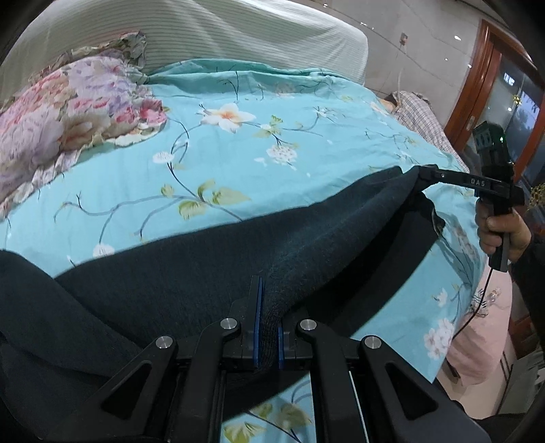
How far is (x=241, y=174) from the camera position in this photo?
10.72 inches

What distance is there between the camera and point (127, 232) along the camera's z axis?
0.625 ft

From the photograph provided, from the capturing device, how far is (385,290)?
18.9 cm

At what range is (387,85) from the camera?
3.454 ft

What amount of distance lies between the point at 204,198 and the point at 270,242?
0.101 m

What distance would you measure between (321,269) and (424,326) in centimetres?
17.8

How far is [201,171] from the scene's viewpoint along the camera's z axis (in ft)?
0.865

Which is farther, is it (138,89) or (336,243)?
(138,89)

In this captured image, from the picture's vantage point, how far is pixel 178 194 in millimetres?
233

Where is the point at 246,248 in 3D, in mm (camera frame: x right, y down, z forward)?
(-19, 17, 182)

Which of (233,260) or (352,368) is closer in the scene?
(352,368)

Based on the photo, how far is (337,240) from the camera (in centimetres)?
13.4

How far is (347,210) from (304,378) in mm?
170

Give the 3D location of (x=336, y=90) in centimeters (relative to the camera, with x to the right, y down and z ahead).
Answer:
(22.6, -46.1, 56.0)

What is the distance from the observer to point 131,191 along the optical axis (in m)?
0.221

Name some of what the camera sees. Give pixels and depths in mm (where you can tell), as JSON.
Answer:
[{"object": "pink cover", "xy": [477, 337]}, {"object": "pink floral pillow", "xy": [68, 119]}, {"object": "turquoise floral bedspread", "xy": [259, 164], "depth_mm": 294}, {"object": "checked cloth", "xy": [419, 116], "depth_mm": 1037}]

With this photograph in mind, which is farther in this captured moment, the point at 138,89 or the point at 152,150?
the point at 138,89

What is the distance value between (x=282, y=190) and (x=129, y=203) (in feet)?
0.625
